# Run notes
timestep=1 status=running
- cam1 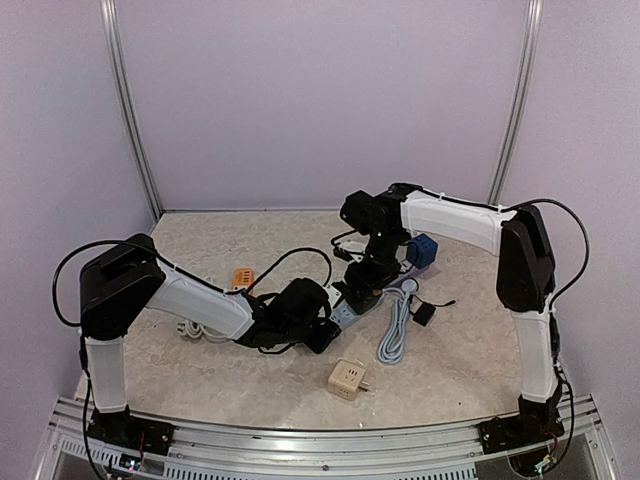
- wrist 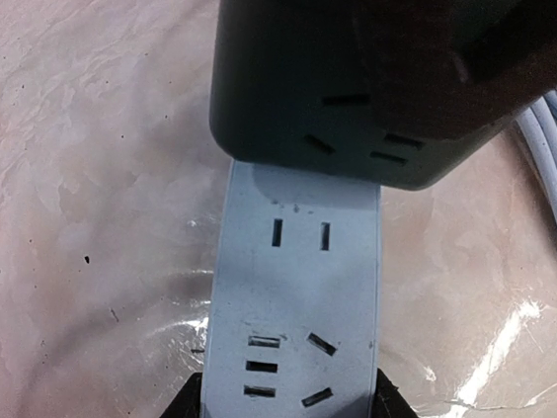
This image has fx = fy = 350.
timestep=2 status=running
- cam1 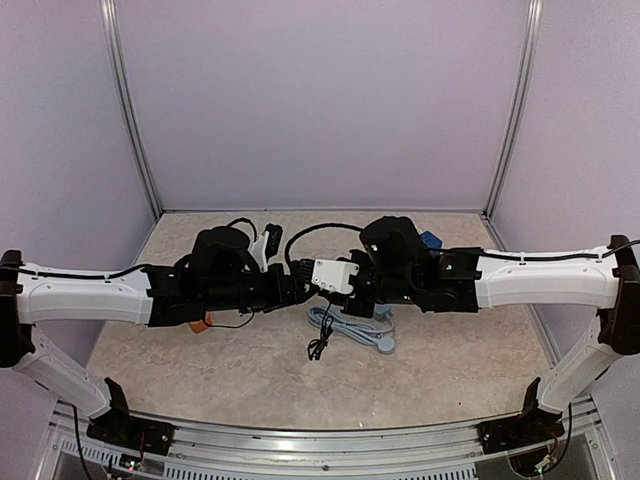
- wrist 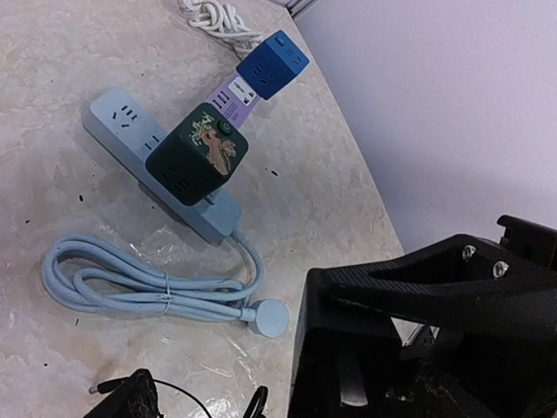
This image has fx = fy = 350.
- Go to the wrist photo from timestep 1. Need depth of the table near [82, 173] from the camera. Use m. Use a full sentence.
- Seen from the camera, the table near [82, 173] lies at a depth of 0.136 meters.
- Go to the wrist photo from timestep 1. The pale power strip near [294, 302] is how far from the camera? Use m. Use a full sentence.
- Measured from the camera, the pale power strip near [294, 302] is 0.085 meters away.
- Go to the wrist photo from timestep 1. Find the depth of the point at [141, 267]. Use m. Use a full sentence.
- From the lens, the point at [141, 267] is about 0.119 meters away.
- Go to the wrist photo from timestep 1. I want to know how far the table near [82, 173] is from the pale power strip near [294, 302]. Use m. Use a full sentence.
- The actual distance between the table near [82, 173] and the pale power strip near [294, 302] is close to 0.110 meters.
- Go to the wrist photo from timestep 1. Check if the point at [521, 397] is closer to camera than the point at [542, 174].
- Yep.
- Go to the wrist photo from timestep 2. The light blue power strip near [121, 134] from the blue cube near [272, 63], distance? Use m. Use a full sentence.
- A straight line from the light blue power strip near [121, 134] to the blue cube near [272, 63] would be 0.205 meters long.
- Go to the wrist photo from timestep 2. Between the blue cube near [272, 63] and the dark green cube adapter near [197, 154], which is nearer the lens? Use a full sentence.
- Comparing the dark green cube adapter near [197, 154] and the blue cube near [272, 63], the smaller distance from the camera belongs to the dark green cube adapter.
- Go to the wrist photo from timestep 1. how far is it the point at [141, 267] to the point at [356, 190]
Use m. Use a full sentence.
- The estimated distance from the point at [356, 190] to the point at [141, 267] is 0.080 meters.
